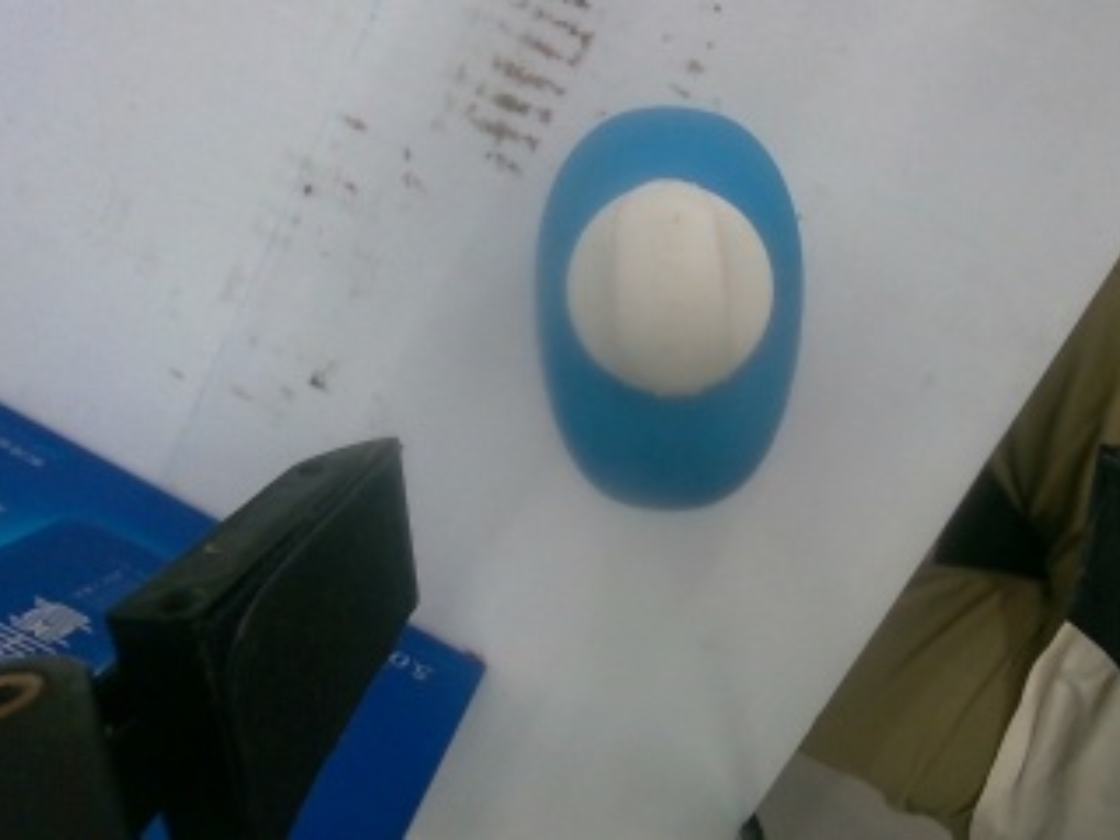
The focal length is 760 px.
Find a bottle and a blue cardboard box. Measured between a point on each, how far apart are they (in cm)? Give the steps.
Bottle: at (670, 306), depth ≈ 11.2 cm
Blue cardboard box: at (29, 526), depth ≈ 25.6 cm
Difference across the image ≈ 22.4 cm
Depth difference = 25.6 - 11.2 = 14.4 cm
Straight-line distance = √(difference across the image² + depth difference²) = √(22.4² + 14.4²) = 26.6 cm
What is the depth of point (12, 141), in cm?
29.4
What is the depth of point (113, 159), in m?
0.295
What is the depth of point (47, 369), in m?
0.309
